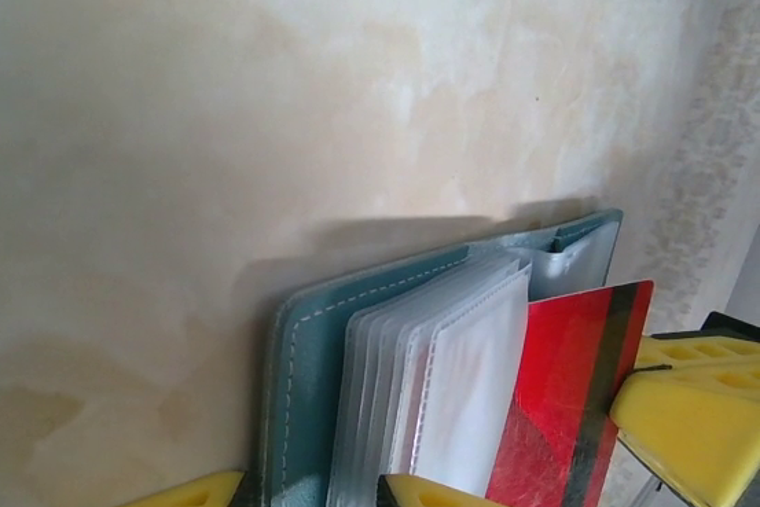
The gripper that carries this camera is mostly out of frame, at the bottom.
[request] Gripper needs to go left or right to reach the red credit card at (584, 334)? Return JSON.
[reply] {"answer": "right"}
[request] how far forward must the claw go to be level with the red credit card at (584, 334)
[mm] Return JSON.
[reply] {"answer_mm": 52}
